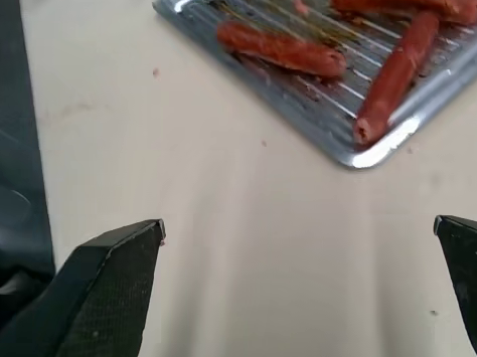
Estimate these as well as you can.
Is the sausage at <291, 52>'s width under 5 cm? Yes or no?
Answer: yes
